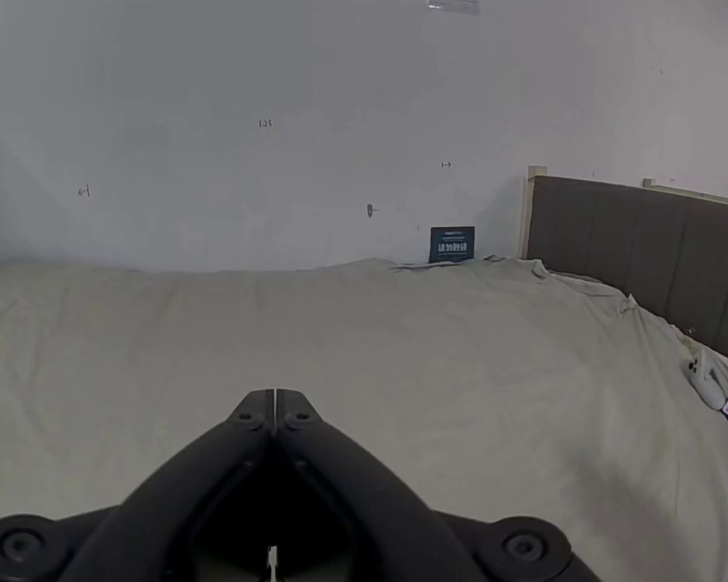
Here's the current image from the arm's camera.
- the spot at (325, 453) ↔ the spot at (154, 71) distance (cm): 125
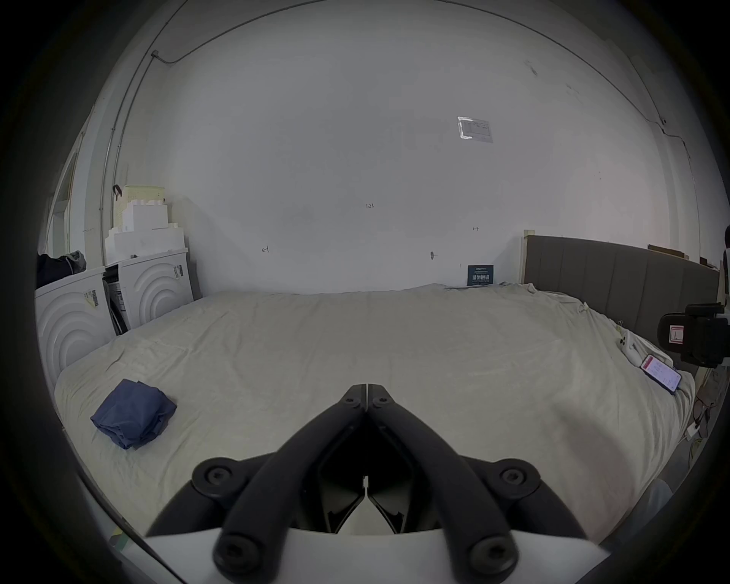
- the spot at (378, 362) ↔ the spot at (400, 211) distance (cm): 89
